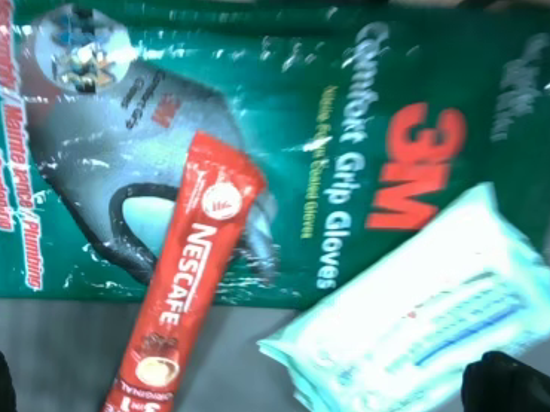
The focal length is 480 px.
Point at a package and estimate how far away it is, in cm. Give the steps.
Position in the image: (461, 296)
Endpoints: (309, 408), (531, 247)
Size in the image = √((531 − 309)² + (408 − 247)²) = 274 px
Actual size ≈ 11.7 cm
Depth = focal length × actual size / size in the image = 480 × 11.7 / 274 = 20.5 cm
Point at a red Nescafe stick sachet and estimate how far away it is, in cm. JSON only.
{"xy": [223, 182], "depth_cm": 18.8}
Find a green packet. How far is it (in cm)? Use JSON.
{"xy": [31, 85], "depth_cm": 16.9}
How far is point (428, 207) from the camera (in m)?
0.20
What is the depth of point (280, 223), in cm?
20.0
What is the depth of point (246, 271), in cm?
20.9
